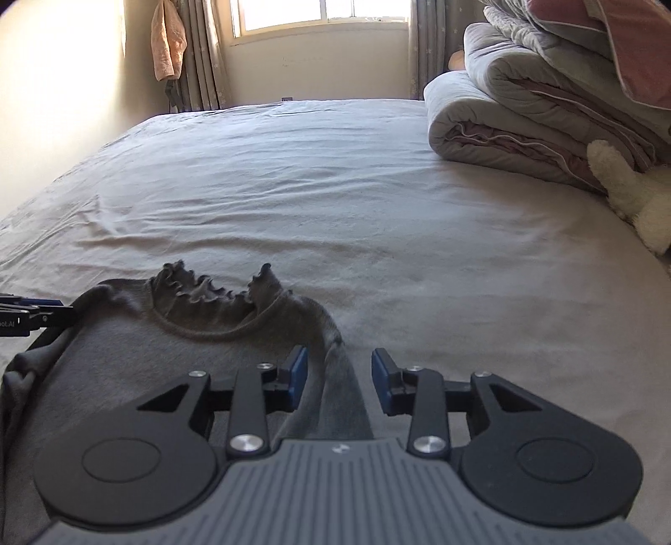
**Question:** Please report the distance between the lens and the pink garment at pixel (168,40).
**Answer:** It's 154.8 cm away.

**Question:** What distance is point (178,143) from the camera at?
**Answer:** Maybe 76.6 cm.

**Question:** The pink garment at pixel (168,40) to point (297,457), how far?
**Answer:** It's about 266.4 cm.

